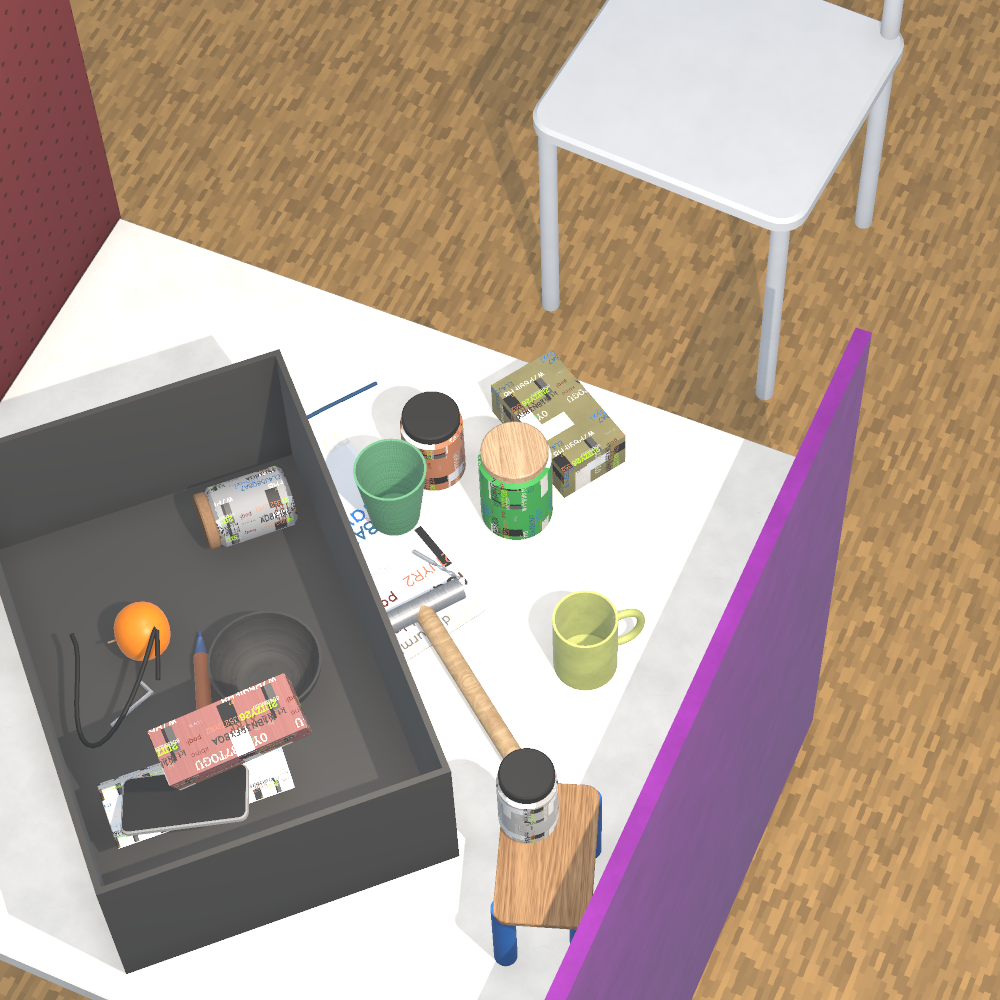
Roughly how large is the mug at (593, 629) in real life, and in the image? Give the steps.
Real size: about 11.9 cm
Opposite edges: (570, 686), (607, 598)
Size in pixels = sqrt((607 - 570)^2 + (686 - 598)^2) = 95 px
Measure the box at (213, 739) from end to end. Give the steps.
Real size: about 16.2 cm
Opposite edges: (160, 762), (299, 703)
Size in pixels = sqrt((299 - 160)^2 + (762 - 703)^2) = 151 px
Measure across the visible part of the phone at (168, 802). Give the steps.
Real size: about 14.7 cm
Opposite edges: (121, 808), (248, 792)
Size in pixels = sqrt((248 - 121)^2 + (808 - 792)^2) = 128 px
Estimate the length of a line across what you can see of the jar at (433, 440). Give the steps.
Real size: about 6.6 cm
Opposite edges: (409, 442), (463, 438)
Size in pixels = sqrt((463 - 409)^2 + (442 - 438)^2) = 54 px
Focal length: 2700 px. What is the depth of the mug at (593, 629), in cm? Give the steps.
Distance = focal length * real size / size in pixels = 2700 * 11.9 / 95 = 338.2 cm
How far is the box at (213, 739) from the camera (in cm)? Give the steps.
Distance = focal length * real size / size in pixels = 2700 * 16.2 / 151 = 289.7 cm
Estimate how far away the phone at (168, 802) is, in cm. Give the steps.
Distance = focal length * real size / size in pixels = 2700 * 14.7 / 128 = 310.1 cm
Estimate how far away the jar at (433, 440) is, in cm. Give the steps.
Distance = focal length * real size / size in pixels = 2700 * 6.6 / 54 = 330.0 cm
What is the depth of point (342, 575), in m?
3.290
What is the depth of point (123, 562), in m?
3.329
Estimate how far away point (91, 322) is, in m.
3.527
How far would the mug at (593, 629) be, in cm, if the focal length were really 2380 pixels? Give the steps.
Distance = focal length * real size / size in pixels = 2380 * 11.9 / 95 = 298.1 cm
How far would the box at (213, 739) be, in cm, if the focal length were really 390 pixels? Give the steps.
Distance = focal length * real size / size in pixels = 390 * 16.2 / 151 = 41.8 cm
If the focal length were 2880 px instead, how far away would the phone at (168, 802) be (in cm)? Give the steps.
Distance = focal length * real size / size in pixels = 2880 * 14.7 / 128 = 330.8 cm
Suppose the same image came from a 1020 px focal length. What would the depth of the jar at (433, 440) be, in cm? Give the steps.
Distance = focal length * real size / size in pixels = 1020 * 6.6 / 54 = 124.7 cm
